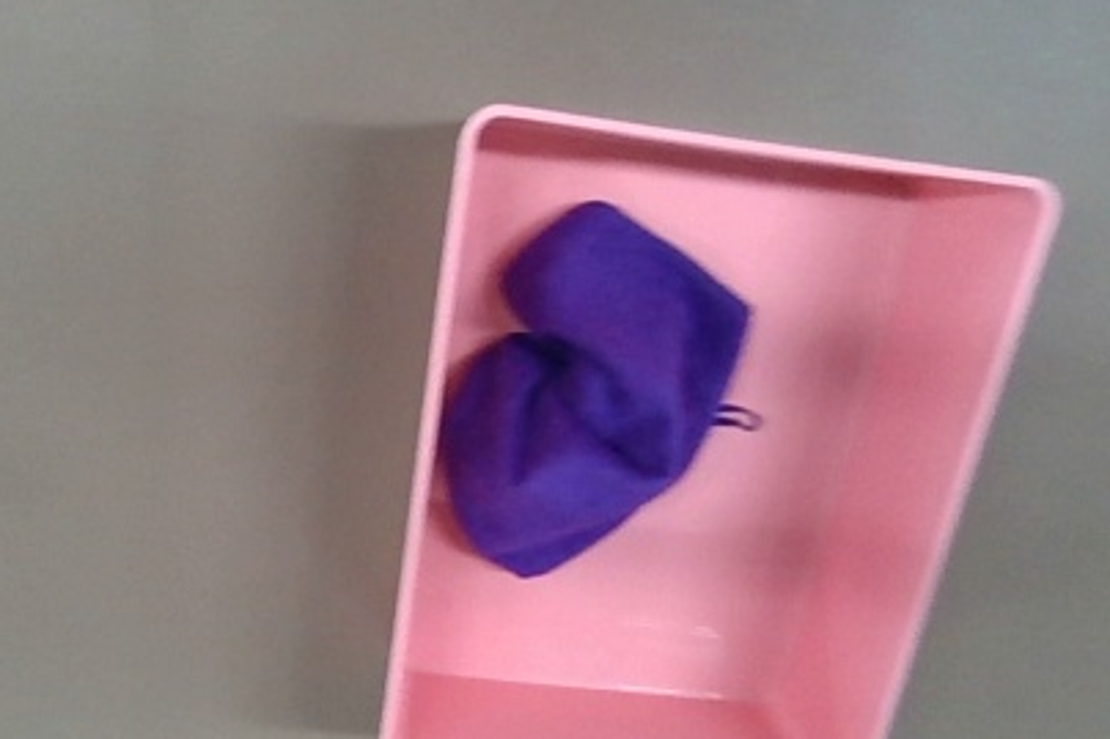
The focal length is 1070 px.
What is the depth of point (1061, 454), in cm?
56.9
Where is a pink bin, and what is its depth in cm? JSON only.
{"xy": [704, 671], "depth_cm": 60.9}
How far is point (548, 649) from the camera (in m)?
0.602
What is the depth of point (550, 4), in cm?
48.5
